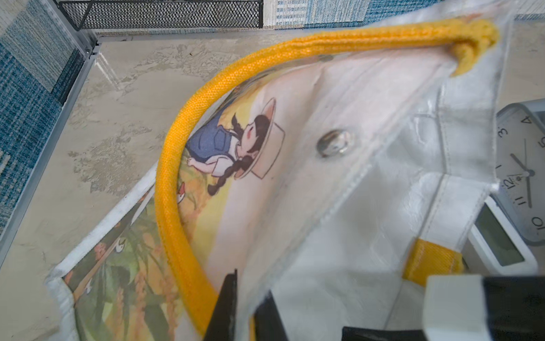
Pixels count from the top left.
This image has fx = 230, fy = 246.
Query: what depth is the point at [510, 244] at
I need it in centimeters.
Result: 28.4
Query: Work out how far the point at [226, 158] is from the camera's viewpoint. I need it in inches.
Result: 6.1
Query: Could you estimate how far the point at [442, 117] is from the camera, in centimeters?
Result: 17.7
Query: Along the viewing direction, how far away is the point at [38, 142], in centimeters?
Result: 39.3
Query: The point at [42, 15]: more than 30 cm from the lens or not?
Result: yep
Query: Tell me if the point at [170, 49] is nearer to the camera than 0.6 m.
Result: yep
